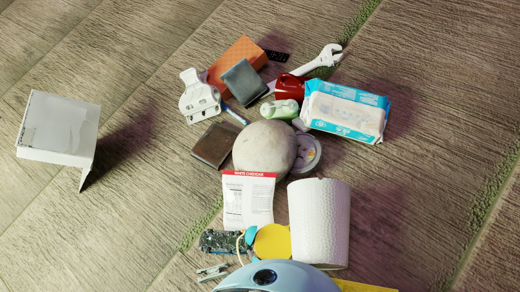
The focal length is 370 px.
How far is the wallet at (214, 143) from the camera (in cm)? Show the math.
Edge pixels: (227, 126), (205, 163)
Real size: about 11.4 cm
Size in pixels = sqrt((227 - 205)^2 + (163 - 126)^2) = 43 px
Depth = focal length * real size / size in pixels = 370 * 11.4 / 43 = 98.1 cm
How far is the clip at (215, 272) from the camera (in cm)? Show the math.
Edge pixels: (197, 279), (229, 272)
Real size: about 7.4 cm
Size in pixels = sqrt((229 - 197)^2 + (279 - 272)^2) = 33 px
Depth = focal length * real size / size in pixels = 370 * 7.4 / 33 = 83.0 cm
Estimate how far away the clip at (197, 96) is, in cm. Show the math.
Edge pixels: (192, 67), (192, 124)
Real size: about 15.7 cm
Size in pixels = 124 - 67 = 57 px
Depth = focal length * real size / size in pixels = 370 * 15.7 / 57 = 101.9 cm
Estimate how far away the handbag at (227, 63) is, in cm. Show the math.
Edge pixels: (215, 86), (257, 45)
Real size: about 16.9 cm
Size in pixels = sqrt((257 - 215)^2 + (86 - 45)^2) = 59 px
Depth = focal length * real size / size in pixels = 370 * 16.9 / 59 = 106.0 cm
